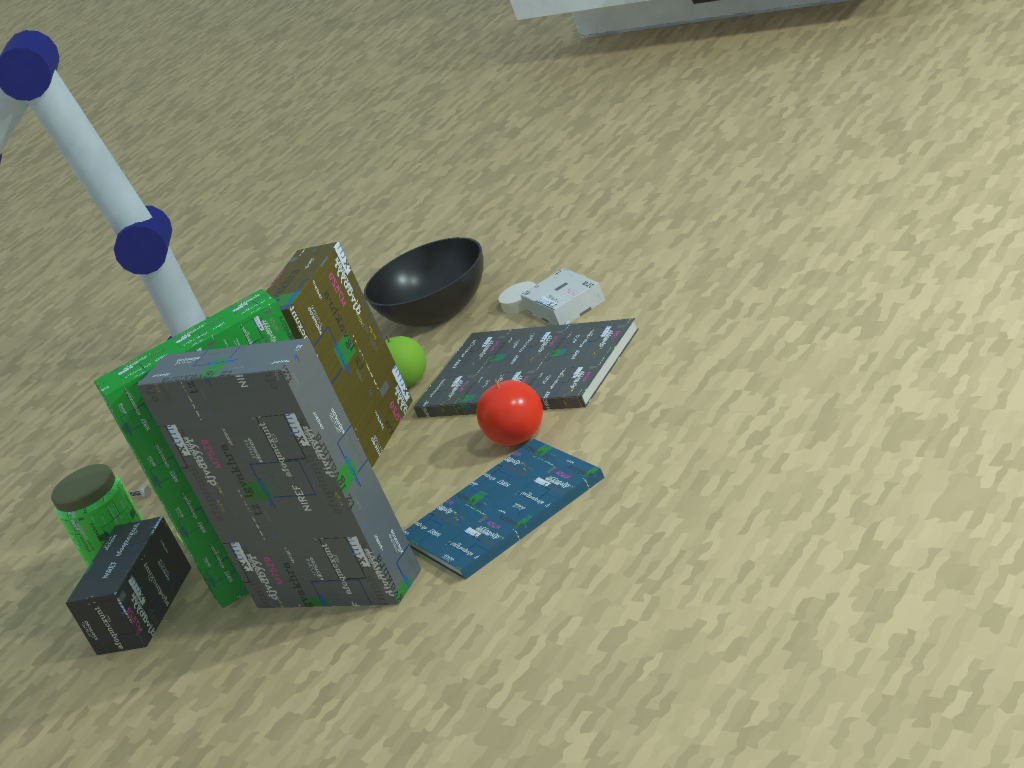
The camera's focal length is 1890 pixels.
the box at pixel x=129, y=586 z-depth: 2.0 metres.
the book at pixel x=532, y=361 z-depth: 2.2 metres.
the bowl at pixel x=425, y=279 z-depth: 2.5 metres.
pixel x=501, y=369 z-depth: 2.2 metres.
